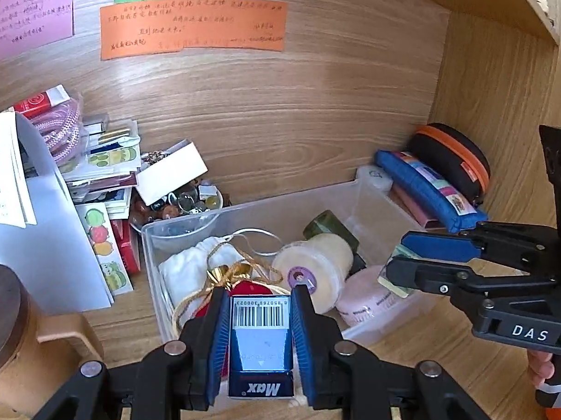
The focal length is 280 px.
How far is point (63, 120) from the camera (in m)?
0.181
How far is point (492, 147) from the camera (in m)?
0.330
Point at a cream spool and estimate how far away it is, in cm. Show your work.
Location: (319, 263)
Edges: (288, 244), (343, 286)
Apparent span = sqrt((343 - 288)^2 + (286 - 244)^2) = 69 px
True span: about 5.8 cm
Depth = focal length * true span / apparent span = 280 * 5.8 / 69 = 23.5 cm
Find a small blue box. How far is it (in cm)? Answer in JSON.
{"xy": [260, 344], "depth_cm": 10.7}
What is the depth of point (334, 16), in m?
0.280
